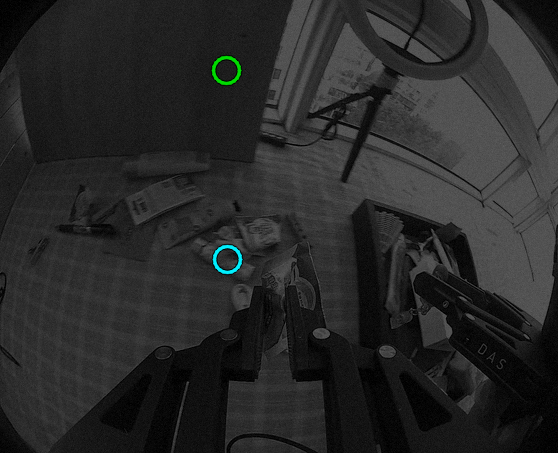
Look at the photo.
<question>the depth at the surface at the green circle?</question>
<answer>0.21m</answer>
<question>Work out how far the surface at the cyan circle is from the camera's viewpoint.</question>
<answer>0.25m</answer>
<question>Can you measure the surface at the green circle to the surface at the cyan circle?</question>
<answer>0.25m</answer>
